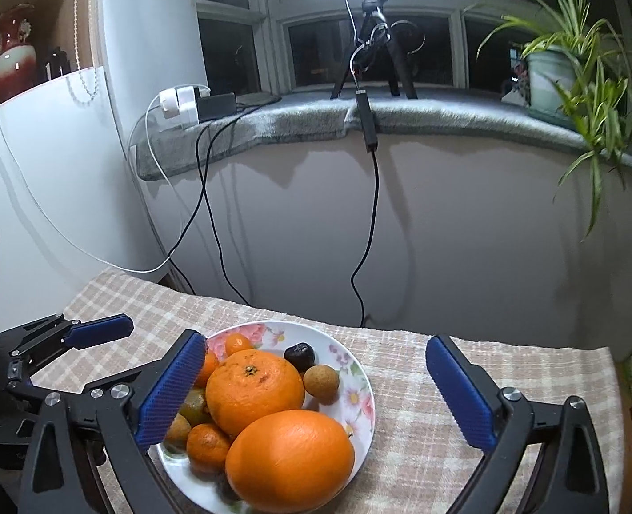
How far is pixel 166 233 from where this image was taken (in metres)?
0.54

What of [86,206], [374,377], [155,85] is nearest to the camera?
[374,377]

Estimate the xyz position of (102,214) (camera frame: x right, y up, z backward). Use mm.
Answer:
(-420, 84, -414)

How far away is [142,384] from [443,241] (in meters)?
0.36

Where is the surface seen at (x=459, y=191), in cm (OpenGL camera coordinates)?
(17.3, 7.9, -29.3)

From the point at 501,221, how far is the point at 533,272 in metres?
0.11

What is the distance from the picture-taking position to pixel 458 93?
57.4 centimetres

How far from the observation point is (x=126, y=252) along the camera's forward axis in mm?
484

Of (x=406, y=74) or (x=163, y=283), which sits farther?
(x=163, y=283)

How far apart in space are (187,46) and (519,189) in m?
0.77

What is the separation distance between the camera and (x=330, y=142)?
1.029ft

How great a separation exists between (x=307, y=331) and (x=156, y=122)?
1.838 ft

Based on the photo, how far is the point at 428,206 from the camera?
320mm

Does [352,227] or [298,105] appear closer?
[298,105]

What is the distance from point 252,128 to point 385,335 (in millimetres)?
295

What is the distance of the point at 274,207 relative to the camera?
0.40 meters

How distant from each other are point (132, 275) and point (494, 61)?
4.127 ft

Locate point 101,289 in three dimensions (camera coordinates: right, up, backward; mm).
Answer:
(-375, -56, -369)

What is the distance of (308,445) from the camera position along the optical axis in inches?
4.45

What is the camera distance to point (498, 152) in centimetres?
24.4

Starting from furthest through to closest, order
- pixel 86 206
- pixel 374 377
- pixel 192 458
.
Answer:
1. pixel 86 206
2. pixel 374 377
3. pixel 192 458

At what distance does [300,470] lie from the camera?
0.10m
